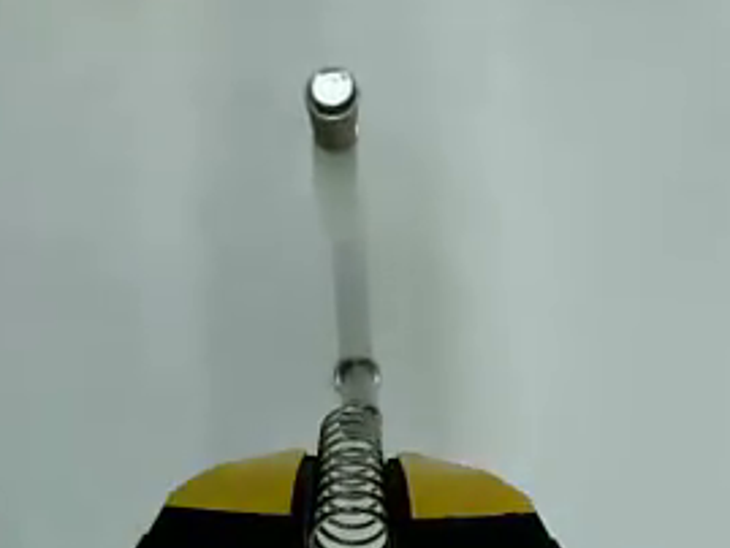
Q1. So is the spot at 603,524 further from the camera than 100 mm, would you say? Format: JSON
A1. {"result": true}

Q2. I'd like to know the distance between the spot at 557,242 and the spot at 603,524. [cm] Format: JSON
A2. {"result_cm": 12.5}

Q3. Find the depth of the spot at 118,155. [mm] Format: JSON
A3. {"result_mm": 207}

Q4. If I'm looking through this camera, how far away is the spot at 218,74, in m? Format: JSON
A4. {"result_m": 0.207}

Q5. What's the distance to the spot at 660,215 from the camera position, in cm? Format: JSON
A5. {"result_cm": 21.5}

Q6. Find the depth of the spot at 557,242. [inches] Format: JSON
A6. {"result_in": 8.4}

